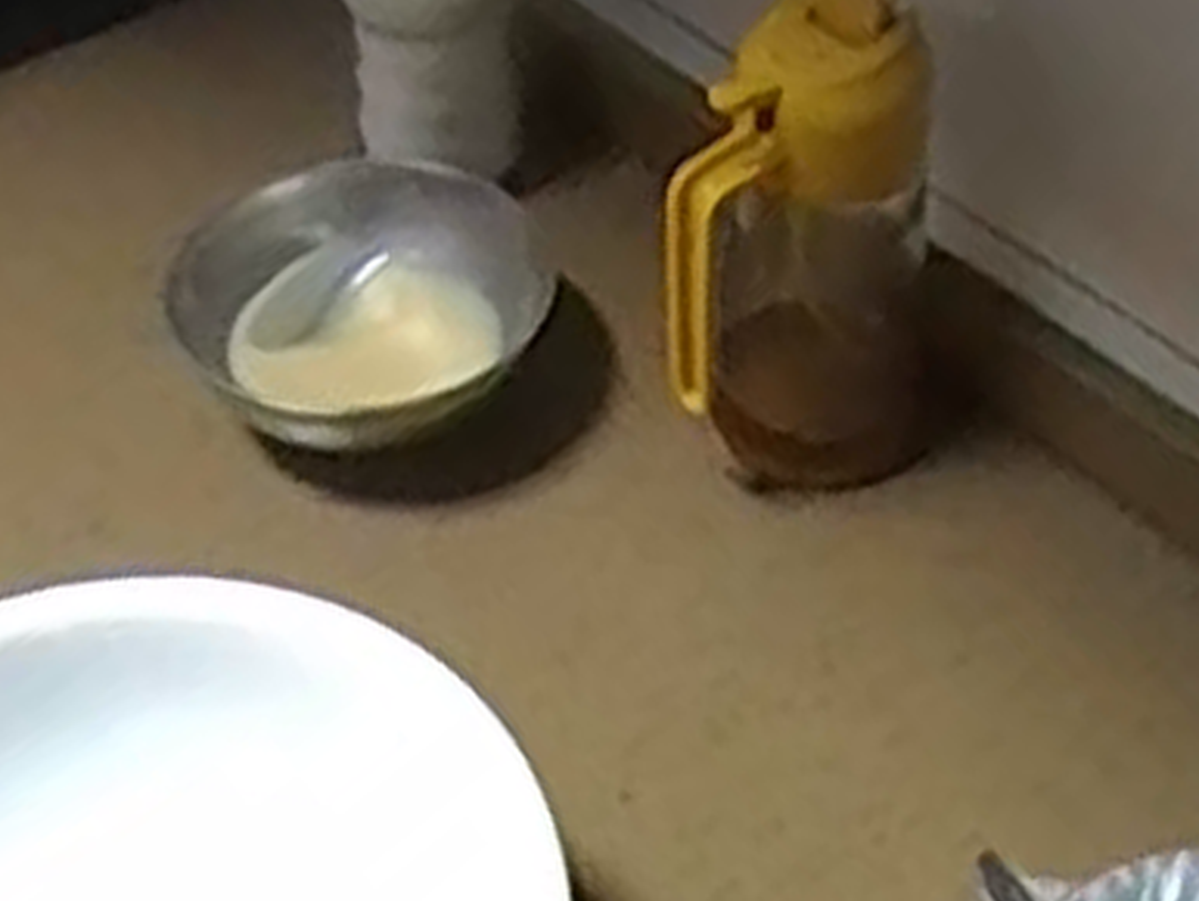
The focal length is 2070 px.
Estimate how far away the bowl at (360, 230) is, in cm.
75.4
